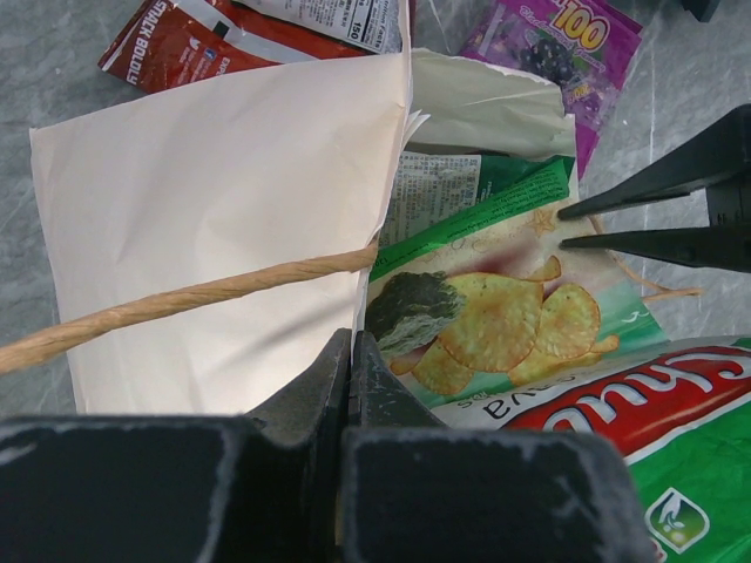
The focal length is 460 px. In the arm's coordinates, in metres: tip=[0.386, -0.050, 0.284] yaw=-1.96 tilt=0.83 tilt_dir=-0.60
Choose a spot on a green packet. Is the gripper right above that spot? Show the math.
Green packet: pixel (481, 307)
Where the gripper would land: (314, 288)
Gap right in the image ≈ 0.085 m
Gap up in the image ≈ -0.002 m
Image right, in the arm's axes = (cos(yaw), sin(yaw)) = (cos(-1.96), sin(-1.96)) = (-0.379, -0.925)
Image up, in the arm's axes = (-sin(yaw), cos(yaw)) = (0.925, -0.379)
Move = gap right × image right + gap up × image up = 0.085 × (-0.379, -0.925) + (-0.002) × (0.925, -0.379) = (-0.034, -0.078) m
Target = tip + move = (0.386, -0.050) + (-0.034, -0.078) = (0.352, -0.128) m
Distance to move = √((-0.034)² + (-0.078)²) = 0.085 m
Lined up (within 0.02 m)? 0.085 ≥ 0.02, so no
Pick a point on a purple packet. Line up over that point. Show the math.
Purple packet: pixel (575, 43)
Where the gripper would land: (314, 288)
Gap right in the image ≈ 0.222 m
Gap up in the image ≈ 0.213 m
Image right, in the arm's axes = (cos(yaw), sin(yaw)) = (cos(-1.96), sin(-1.96)) = (-0.379, -0.925)
Image up, in the arm's axes = (-sin(yaw), cos(yaw)) = (0.925, -0.379)
Move = gap right × image right + gap up × image up = 0.222 × (-0.379, -0.925) + 0.213 × (0.925, -0.379) = (0.113, -0.286) m
Target = tip + move = (0.386, -0.050) + (0.113, -0.286) = (0.499, -0.336) m
Distance to move = √(0.113² + (-0.286)²) = 0.308 m
Lined up already (within 0.02 m)? 0.308 ≥ 0.02, so no
